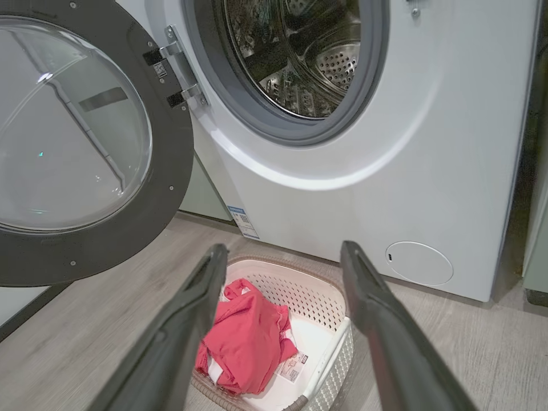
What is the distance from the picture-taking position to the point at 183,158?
1.813 feet

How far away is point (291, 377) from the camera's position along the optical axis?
0.475m

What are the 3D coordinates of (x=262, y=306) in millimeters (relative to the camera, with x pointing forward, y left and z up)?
(505, 21, -184)

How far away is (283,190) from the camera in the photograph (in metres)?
0.565

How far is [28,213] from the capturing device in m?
0.402

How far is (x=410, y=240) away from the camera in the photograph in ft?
1.496

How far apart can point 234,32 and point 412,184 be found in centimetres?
42.1

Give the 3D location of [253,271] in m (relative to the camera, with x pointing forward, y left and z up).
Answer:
(0.564, 0.042, -0.134)

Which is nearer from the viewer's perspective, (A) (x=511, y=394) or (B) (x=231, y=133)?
(A) (x=511, y=394)

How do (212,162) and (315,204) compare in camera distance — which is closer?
(315,204)

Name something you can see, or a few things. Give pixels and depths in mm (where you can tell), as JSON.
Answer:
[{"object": "steel drum", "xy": [305, 57]}, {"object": "washing machine door", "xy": [174, 148], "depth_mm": 528}, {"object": "basket", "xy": [305, 288], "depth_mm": 498}]

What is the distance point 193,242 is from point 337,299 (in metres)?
0.617

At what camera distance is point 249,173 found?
59.0 centimetres

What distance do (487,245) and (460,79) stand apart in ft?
0.782

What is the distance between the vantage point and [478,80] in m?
0.262

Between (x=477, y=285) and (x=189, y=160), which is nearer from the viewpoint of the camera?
(x=477, y=285)

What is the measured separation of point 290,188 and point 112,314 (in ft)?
2.088

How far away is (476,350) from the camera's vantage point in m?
0.422
